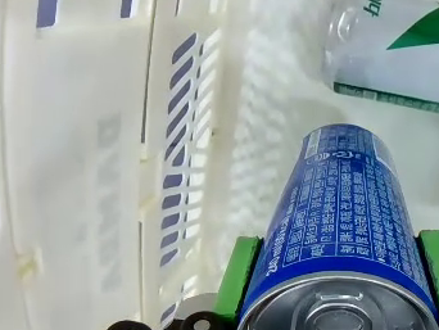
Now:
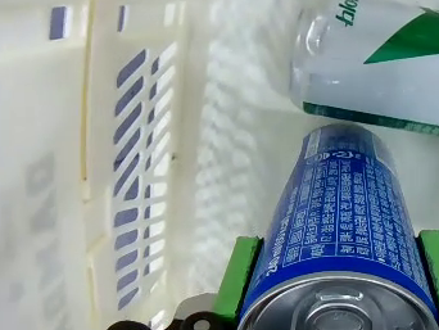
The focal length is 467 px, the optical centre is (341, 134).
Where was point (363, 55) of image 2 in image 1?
[387, 42]
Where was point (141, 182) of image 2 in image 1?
[187, 152]
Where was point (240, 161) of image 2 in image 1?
[273, 137]
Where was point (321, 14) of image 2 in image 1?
[352, 6]
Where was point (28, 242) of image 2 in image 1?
[94, 190]
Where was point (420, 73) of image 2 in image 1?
[435, 58]
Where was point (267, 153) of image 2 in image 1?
[297, 130]
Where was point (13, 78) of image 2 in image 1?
[94, 47]
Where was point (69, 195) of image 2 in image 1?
[129, 154]
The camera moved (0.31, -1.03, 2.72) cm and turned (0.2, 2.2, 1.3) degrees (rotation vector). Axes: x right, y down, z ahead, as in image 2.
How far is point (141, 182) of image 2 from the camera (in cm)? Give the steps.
In image 1: (187, 152)
Lens distortion: too large to triangulate
Depth ≈ 19.9 cm
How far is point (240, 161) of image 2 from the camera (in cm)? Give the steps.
In image 1: (273, 137)
Lens distortion: small
With the camera's turn undone = (273, 137) rotated by (-0.2, -2.2, -1.3) degrees = (255, 140)
Shift in y = 140 − 161 = -21 px
Pixels from centre = 140 − 134 = 6 px
Depth = (focal length × move down − pixels from centre × move ahead) / shift = (467 × (-1.03) − 6 × 2.72) / (-21) = (-481.01 − 16.32) / (-21) = -497.33 / (-21) = 23.7 cm
